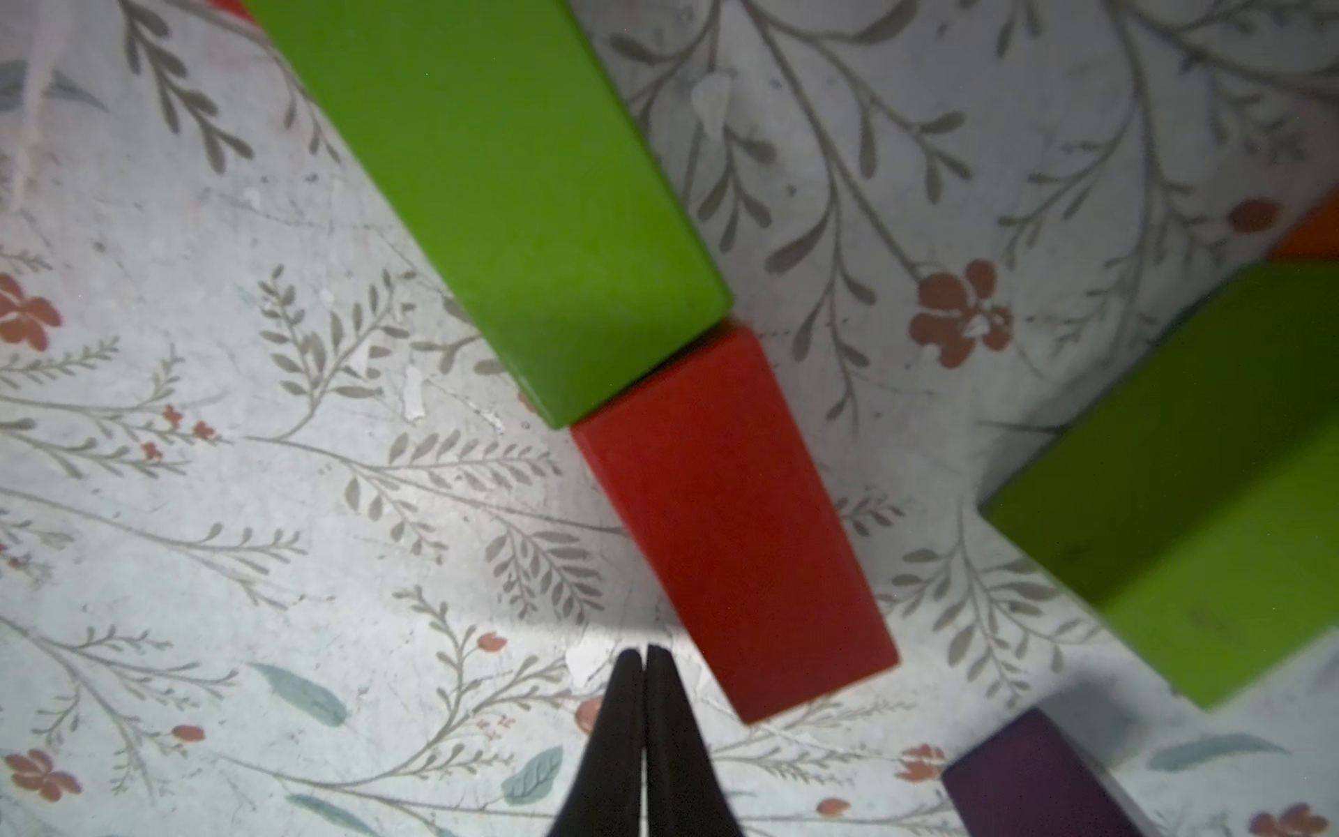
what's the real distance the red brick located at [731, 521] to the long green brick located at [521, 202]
Estimated: 4.9cm.

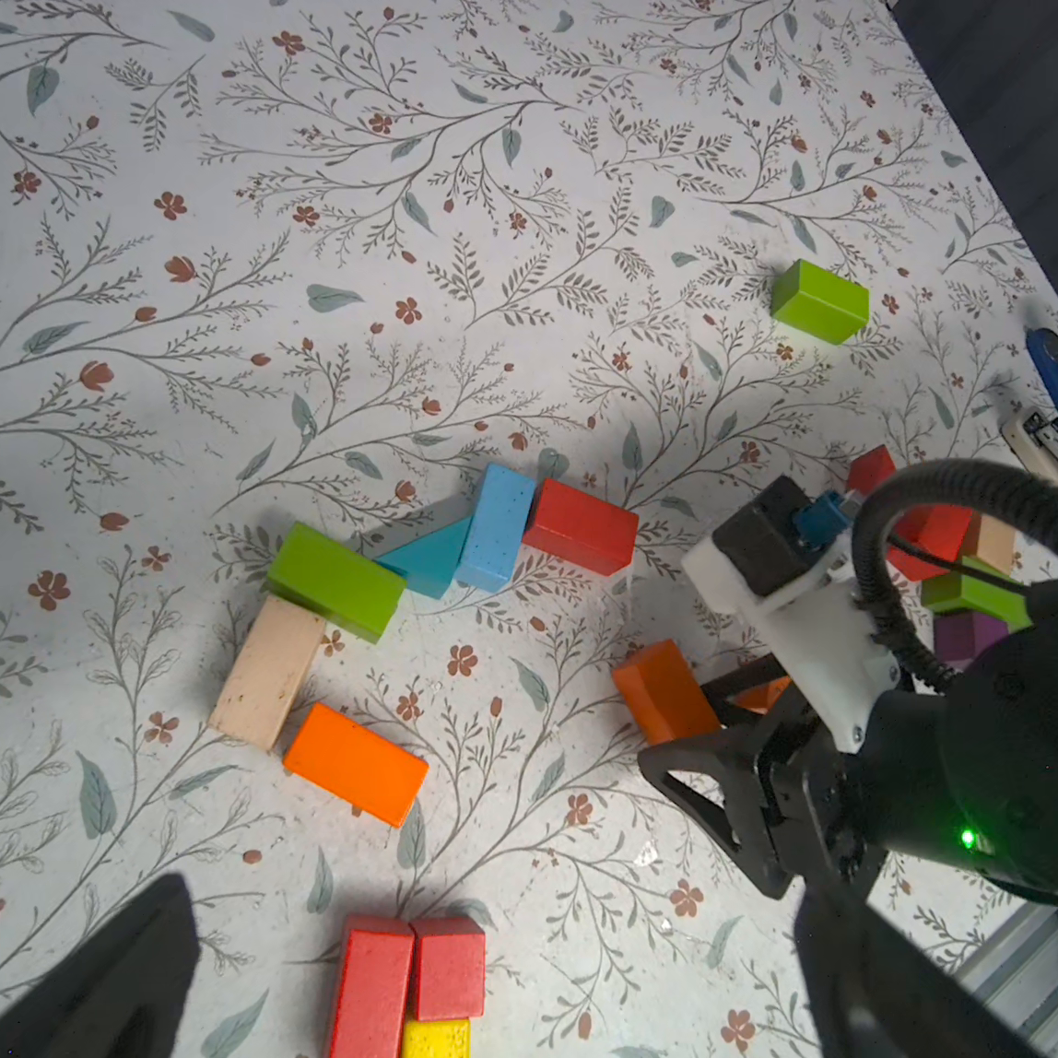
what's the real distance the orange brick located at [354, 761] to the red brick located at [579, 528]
Estimated: 15.8cm.

